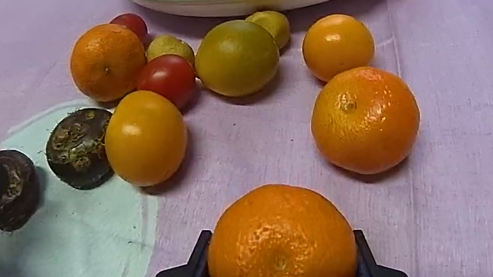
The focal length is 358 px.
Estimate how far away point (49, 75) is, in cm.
21.6
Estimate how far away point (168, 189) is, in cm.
15.1
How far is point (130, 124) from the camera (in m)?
0.133
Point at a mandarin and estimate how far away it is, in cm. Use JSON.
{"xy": [281, 258], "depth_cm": 9.0}
